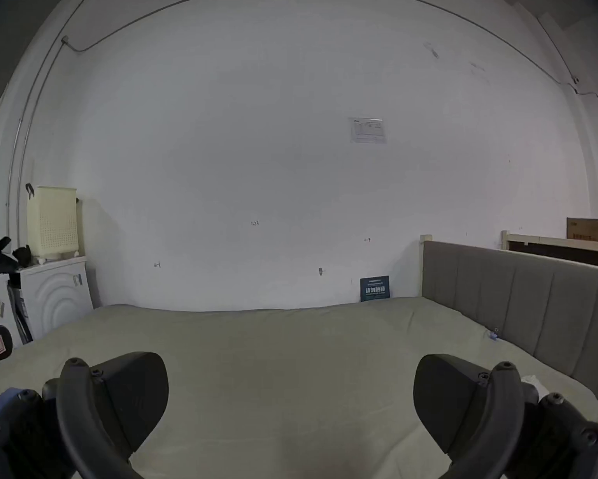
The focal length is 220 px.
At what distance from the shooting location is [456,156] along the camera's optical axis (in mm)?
1157

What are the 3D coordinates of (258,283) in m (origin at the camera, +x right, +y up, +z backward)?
(-0.223, -0.238, -1.177)

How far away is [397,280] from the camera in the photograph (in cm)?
119.3

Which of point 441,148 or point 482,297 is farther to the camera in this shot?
point 441,148

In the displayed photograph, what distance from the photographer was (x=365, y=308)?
104.0 cm

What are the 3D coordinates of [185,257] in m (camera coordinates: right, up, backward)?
(-0.658, -0.101, -1.165)

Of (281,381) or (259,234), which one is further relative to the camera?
(259,234)

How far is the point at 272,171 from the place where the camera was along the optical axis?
45.49 inches

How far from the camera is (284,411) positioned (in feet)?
1.341

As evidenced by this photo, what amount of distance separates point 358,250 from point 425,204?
1.674 ft

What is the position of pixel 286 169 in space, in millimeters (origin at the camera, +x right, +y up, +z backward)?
(-64, 377, -1156)

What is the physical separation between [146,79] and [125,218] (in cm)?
104.9

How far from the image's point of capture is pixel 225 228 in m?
1.164

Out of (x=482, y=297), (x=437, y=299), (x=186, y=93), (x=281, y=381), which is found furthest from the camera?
(x=186, y=93)

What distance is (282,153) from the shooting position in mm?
1151

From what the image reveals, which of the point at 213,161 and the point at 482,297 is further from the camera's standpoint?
the point at 213,161

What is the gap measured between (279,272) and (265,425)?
2.768 feet

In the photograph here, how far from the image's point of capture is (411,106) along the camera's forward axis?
44.70 inches

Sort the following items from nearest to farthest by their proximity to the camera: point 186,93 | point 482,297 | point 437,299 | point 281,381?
point 281,381 < point 482,297 < point 437,299 < point 186,93

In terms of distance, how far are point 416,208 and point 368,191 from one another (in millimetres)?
315

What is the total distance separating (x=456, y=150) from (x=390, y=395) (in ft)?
4.802

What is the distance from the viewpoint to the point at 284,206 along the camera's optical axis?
1166 millimetres

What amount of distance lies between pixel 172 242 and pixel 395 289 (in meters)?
1.336
